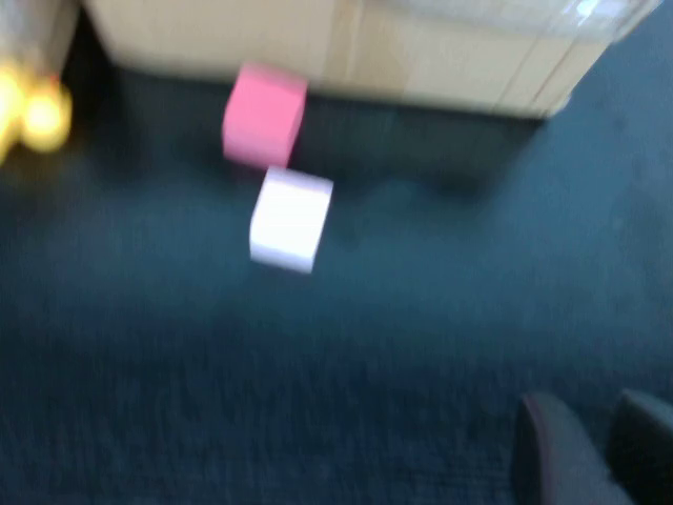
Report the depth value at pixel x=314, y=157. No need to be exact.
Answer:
Approximately 39 centimeters.
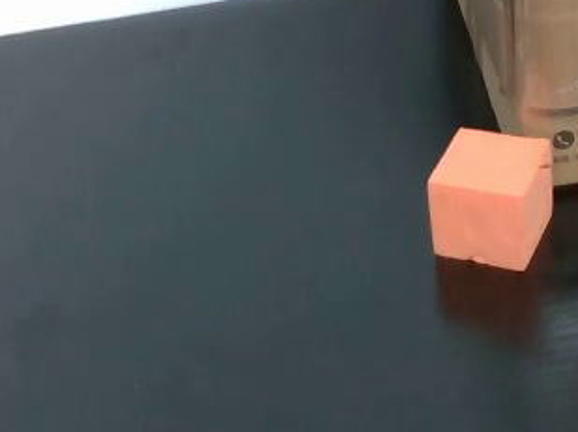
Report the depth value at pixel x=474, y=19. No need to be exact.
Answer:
Approximately 52 centimeters.
